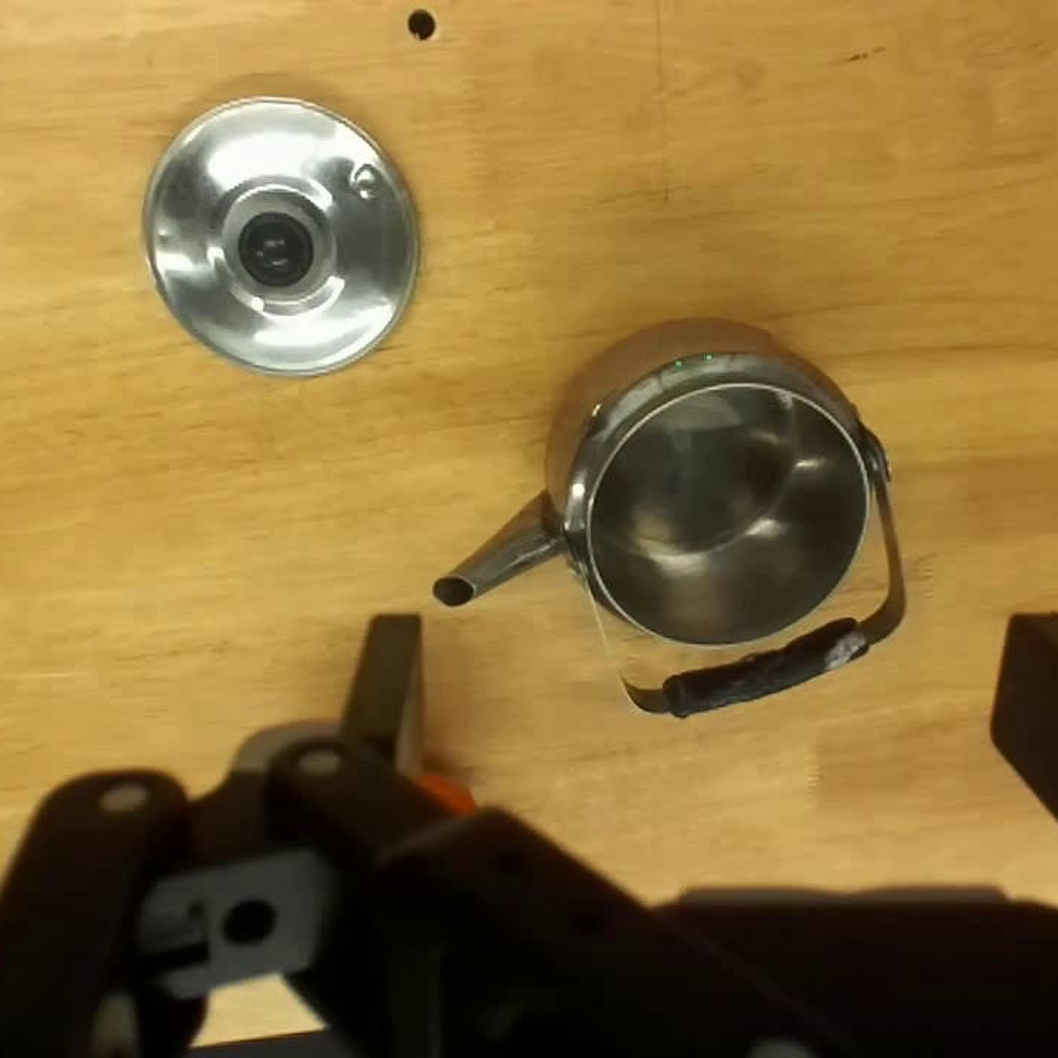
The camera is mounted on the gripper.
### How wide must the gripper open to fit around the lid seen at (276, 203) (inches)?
Approximately 3.7 inches.

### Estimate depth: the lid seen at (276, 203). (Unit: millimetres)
About 366 millimetres from the camera.

